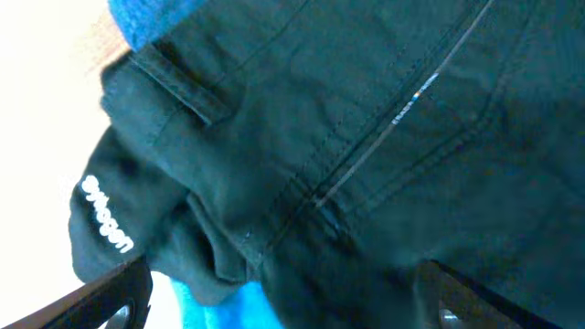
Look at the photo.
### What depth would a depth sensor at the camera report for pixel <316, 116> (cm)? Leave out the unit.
14.7

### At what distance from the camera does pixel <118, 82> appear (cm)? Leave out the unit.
14.5

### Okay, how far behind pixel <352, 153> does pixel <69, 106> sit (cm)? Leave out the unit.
6.5

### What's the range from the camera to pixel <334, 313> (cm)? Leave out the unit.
13.7

